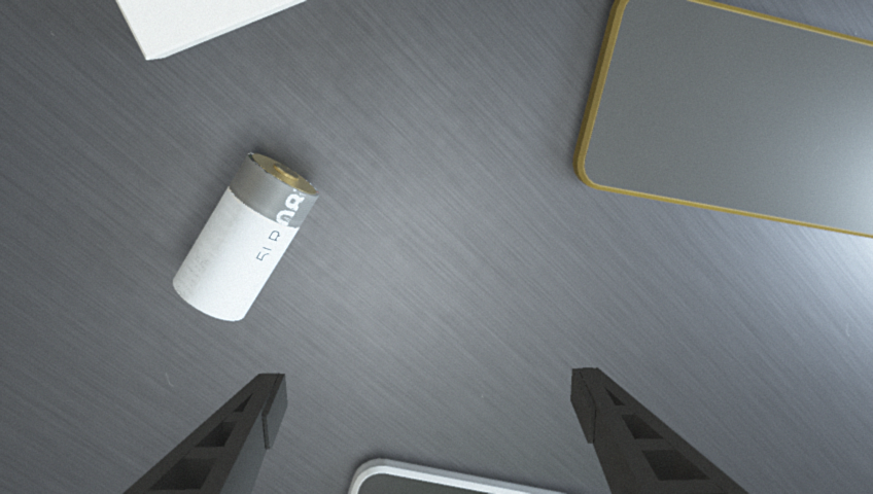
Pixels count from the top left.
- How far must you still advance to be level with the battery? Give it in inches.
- The battery: 2.9 in.
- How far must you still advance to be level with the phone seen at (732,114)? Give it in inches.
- The phone seen at (732,114): 4.5 in.
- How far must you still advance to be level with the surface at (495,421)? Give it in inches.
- The surface at (495,421): 4.4 in.
